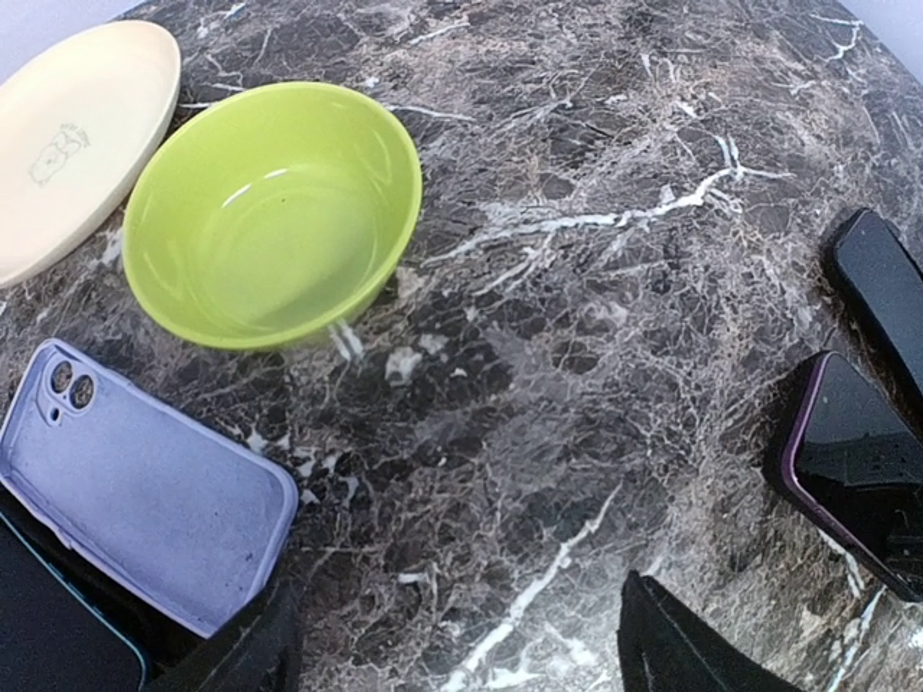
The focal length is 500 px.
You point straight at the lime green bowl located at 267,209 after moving 8 cm left and 6 cm up.
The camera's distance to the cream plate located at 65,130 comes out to 23 cm.
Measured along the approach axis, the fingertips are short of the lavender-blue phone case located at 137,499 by 7 cm.
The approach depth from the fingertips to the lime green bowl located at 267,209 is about 14 cm.
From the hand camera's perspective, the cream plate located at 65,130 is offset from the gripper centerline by 12 cm up.
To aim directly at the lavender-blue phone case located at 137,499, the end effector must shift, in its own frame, down.
